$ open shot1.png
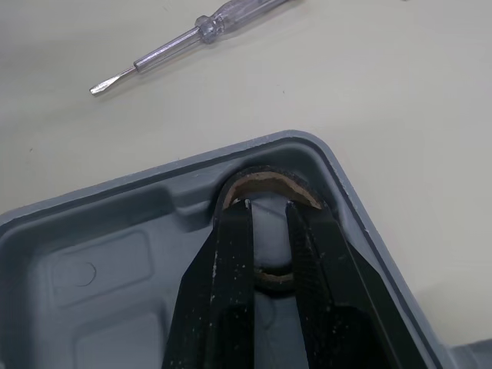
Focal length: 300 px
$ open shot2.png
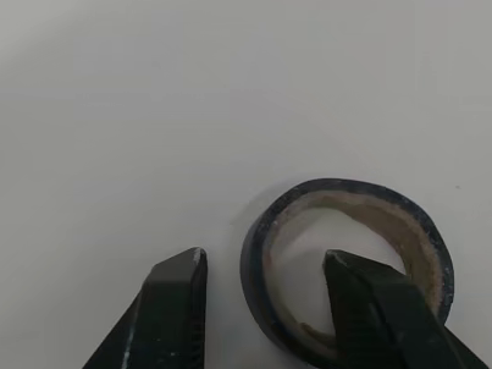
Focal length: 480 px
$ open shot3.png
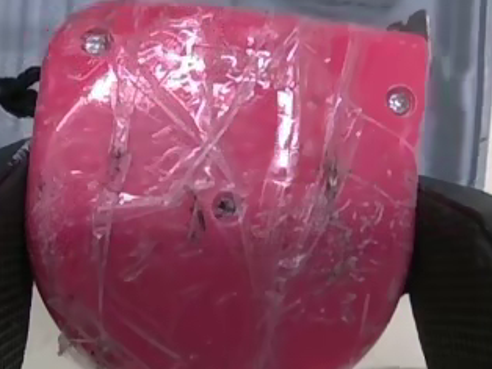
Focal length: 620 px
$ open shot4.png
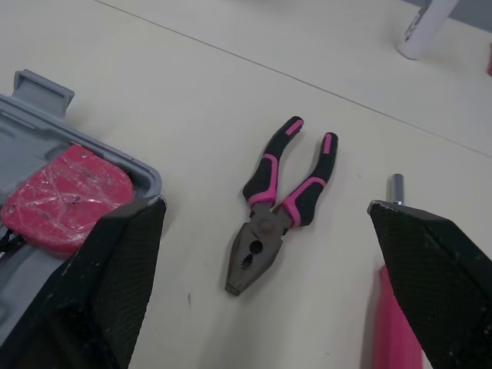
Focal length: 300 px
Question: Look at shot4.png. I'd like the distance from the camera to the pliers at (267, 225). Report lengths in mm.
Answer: 182 mm

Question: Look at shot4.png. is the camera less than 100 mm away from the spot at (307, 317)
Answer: nope

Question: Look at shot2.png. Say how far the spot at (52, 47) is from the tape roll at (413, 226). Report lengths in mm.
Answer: 92 mm

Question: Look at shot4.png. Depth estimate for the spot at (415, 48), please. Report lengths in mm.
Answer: 385 mm

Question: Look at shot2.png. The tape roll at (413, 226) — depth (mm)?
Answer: 99 mm

